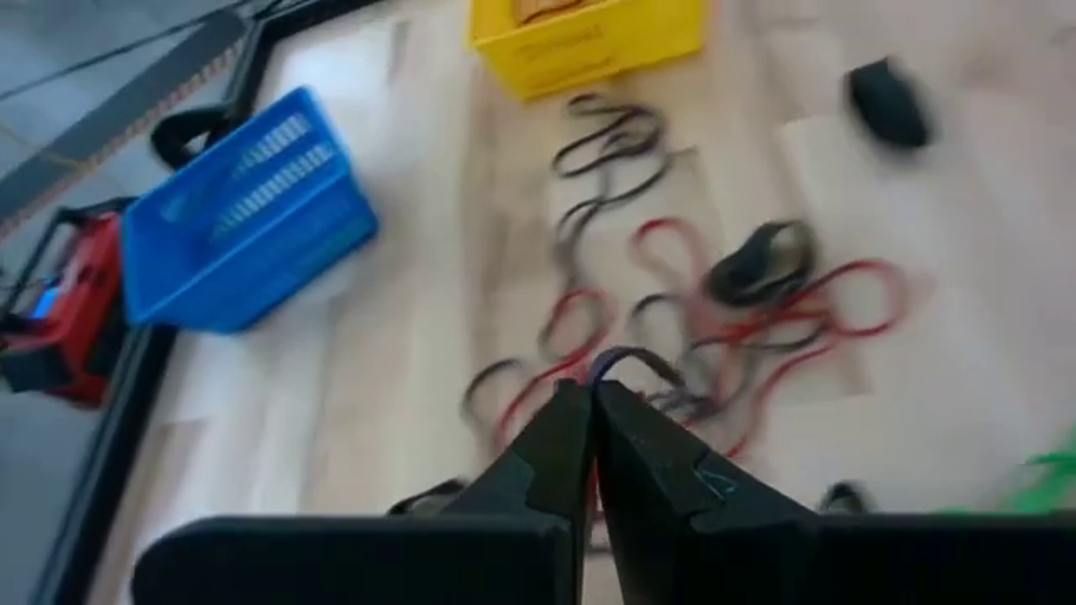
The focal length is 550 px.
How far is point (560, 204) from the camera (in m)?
0.317
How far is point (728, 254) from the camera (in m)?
0.267
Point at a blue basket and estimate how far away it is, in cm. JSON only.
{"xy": [222, 279], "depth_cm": 31.0}
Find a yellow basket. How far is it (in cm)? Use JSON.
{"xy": [611, 36], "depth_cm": 32.2}
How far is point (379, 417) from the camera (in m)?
0.288
